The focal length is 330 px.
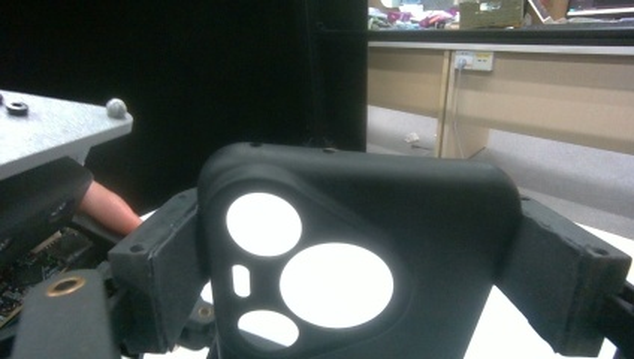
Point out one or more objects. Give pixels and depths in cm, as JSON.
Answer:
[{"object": "black case", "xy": [449, 225], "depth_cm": 7.9}]

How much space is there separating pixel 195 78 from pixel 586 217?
1.720 meters

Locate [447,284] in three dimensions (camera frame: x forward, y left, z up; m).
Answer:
(0.083, -0.034, -0.027)

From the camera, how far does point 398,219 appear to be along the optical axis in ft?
0.259

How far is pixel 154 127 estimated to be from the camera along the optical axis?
3.455ft

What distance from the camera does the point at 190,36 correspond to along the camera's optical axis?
3.644ft

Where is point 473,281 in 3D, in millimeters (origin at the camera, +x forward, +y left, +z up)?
(83, -40, -26)

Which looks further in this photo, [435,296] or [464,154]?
[464,154]

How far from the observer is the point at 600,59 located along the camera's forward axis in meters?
1.172

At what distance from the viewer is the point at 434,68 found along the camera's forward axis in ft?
5.288

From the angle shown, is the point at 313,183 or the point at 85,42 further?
the point at 85,42

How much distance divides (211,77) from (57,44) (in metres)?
0.465

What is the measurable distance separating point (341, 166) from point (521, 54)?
1589mm

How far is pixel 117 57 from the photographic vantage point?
3.065 feet

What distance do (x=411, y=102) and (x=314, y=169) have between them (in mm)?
1833

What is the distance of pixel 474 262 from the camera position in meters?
0.082

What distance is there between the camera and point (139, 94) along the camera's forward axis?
0.998 metres

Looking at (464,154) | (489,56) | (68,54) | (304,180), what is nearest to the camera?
(304,180)
